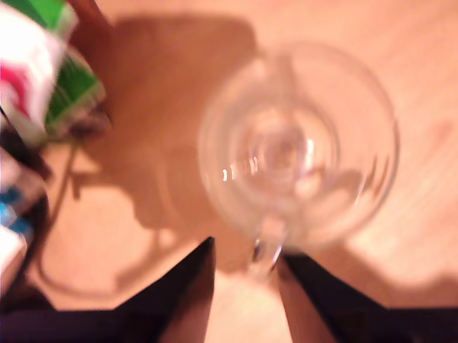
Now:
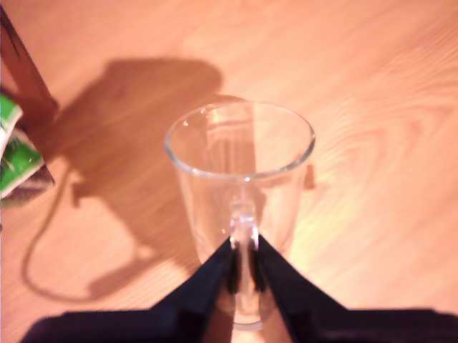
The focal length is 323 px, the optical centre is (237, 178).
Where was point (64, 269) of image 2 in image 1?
[129, 224]
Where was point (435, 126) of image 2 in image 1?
out of view
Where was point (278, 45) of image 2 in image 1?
out of view
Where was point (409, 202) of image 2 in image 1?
out of view
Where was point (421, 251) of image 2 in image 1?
out of view
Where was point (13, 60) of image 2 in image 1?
out of view
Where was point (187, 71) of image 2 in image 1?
out of view
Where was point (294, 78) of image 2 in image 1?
out of view
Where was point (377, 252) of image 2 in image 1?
out of view
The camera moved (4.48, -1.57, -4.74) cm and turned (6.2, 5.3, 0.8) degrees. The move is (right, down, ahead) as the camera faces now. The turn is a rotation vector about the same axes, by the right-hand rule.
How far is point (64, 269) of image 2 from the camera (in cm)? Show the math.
Same point in image 1: (129, 224)
Lens distortion: small
Without the rotation = (129, 224) rotated by (-6.2, -5.3, -0.8) degrees = (93, 265)
Parallax in x = 93 - 64 = 29 px
Pixels from centre = 93 - 237 = -144 px
Depth = (focal length × move right - pixels from centre × move ahead) / parallax = (323 × 4.48 - (-144) × (-4.74)) / 29 = (1447.04 - 682.56) / 29 = 764.48 / 29 = 26.4 cm
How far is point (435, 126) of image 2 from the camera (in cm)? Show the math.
Same point in image 1: out of view, so can't triangulate
Estimated depth ≈ 27.1 cm
